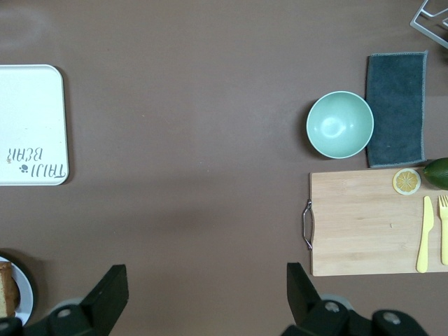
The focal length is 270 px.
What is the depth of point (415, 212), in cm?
58.7
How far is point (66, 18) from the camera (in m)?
0.585
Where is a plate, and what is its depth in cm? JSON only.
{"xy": [24, 311], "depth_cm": 62.3}
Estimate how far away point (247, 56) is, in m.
0.580
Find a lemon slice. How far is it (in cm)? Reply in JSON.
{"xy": [407, 181], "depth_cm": 57.9}
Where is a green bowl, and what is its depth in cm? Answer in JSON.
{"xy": [339, 122], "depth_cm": 57.4}
